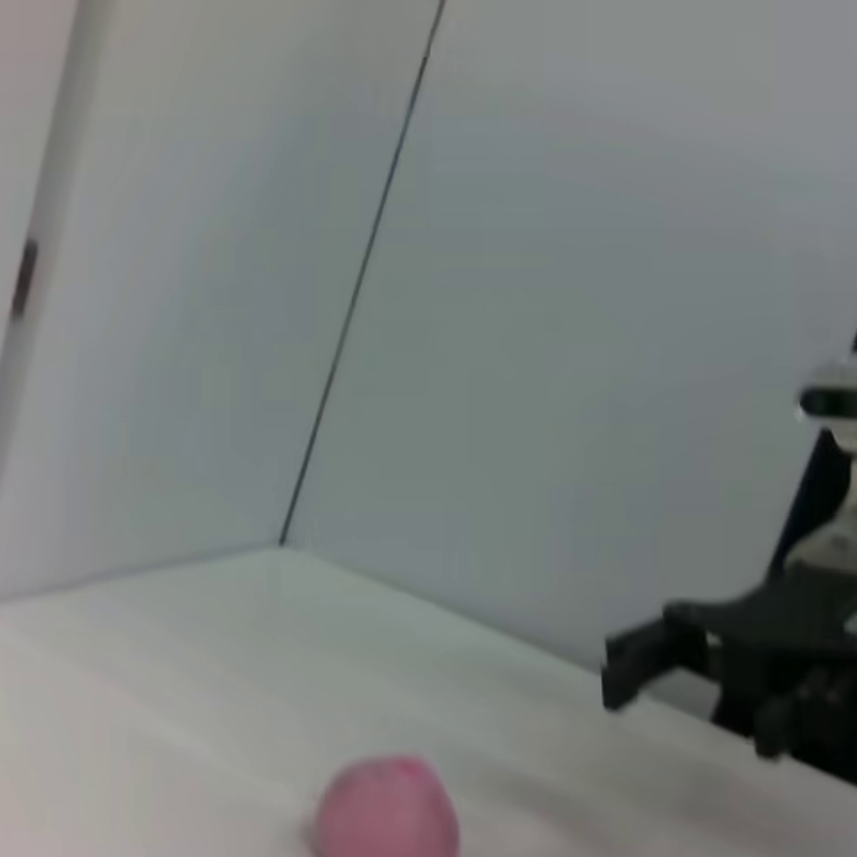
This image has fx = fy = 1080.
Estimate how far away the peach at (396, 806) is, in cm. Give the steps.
Physical size ≈ 5.9 cm
Opposite edges: (318, 806), (452, 806)
Apparent size = 452 - 318 = 134 px
Distance from the camera = focal length × physical size / apparent size = 1080 × 5.9 / 134 = 47.6 cm
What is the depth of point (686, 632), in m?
0.439
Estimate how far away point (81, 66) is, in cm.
59.2
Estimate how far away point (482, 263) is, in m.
0.903
